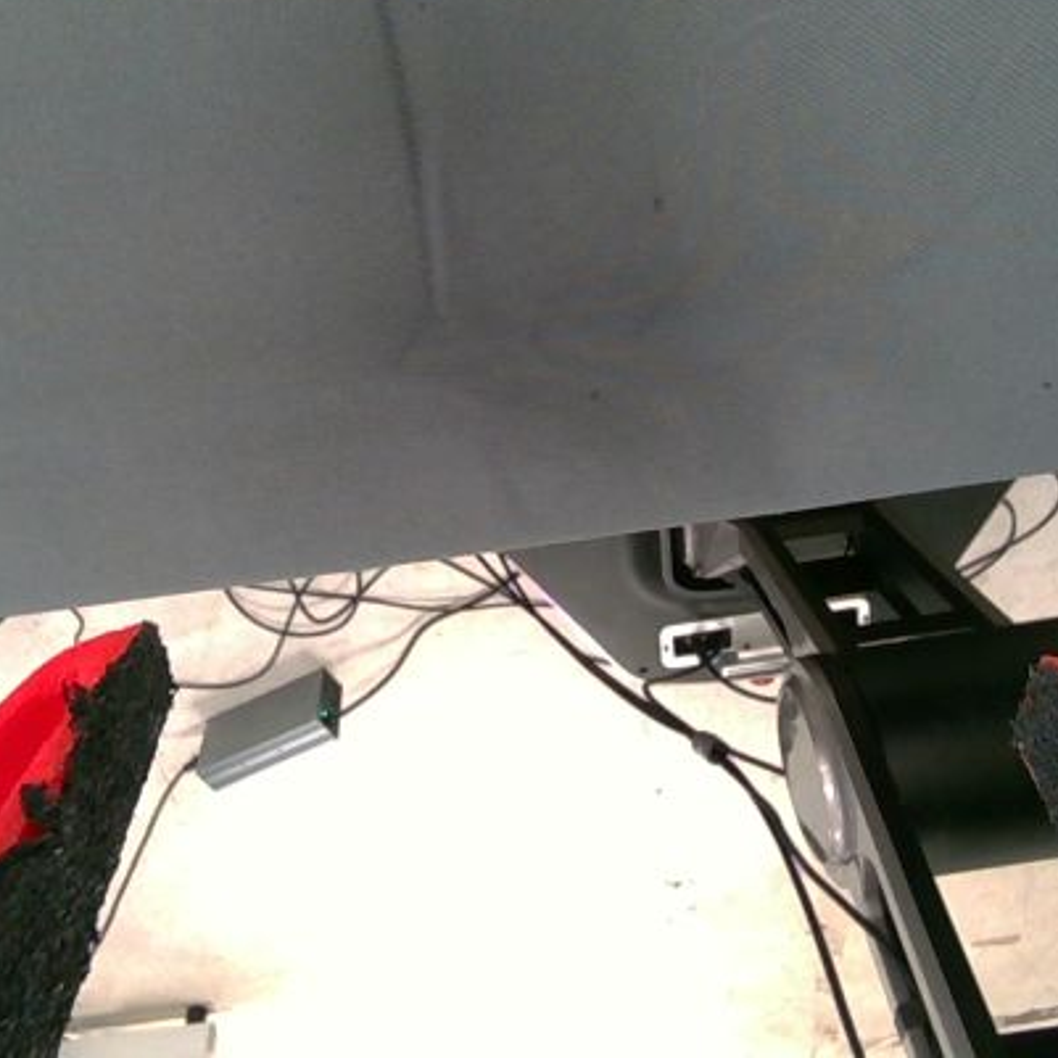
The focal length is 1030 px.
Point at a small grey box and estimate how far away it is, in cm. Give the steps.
Pixel: (278, 726)
Edges: (198, 759), (338, 698)
Span in pixels = sqrt((338 - 198)^2 + (759 - 698)^2) = 153 px
True span ≈ 22.0 cm
Distance = focal length * true span / span in pixels = 1030 * 22.0 / 153 = 148.1 cm
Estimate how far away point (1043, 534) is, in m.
1.413
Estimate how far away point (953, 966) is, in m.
0.425
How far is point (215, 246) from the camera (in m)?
0.205
